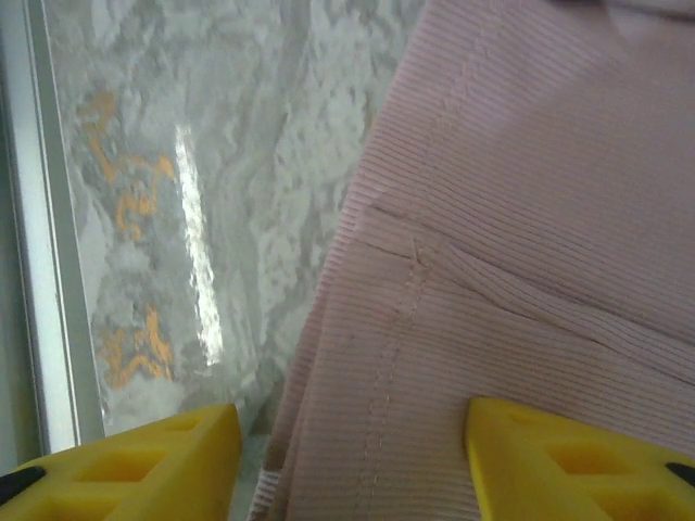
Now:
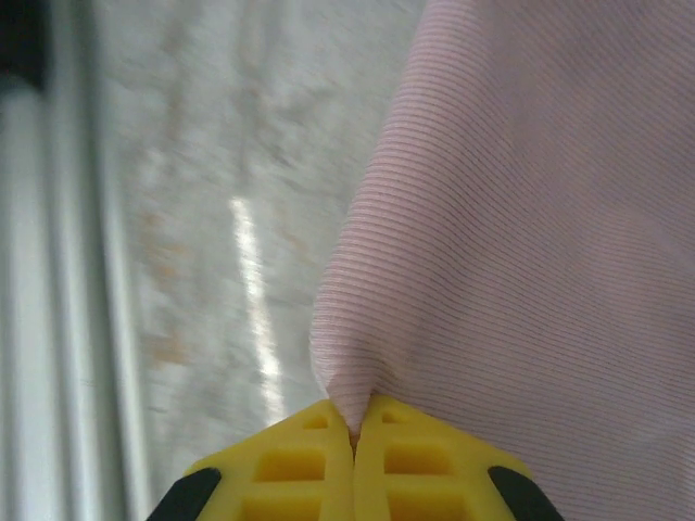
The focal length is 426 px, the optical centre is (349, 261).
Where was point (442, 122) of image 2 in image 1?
out of view
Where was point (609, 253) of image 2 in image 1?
out of view
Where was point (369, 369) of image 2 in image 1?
moved
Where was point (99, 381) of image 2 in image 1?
out of view
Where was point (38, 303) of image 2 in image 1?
out of view
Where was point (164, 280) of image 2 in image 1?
[134, 221]
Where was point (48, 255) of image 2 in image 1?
out of view
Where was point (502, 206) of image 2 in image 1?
out of view
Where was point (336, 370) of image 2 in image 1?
moved
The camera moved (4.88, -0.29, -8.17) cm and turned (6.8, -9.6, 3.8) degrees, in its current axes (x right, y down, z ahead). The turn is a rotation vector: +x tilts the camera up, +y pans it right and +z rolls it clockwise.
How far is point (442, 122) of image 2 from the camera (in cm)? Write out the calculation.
In image 1: out of view, so can't triangulate
Depth by eye ~ 9.5 cm
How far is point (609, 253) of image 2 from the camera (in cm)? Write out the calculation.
In image 1: out of view, so can't triangulate
Depth by eye ~ 13.4 cm
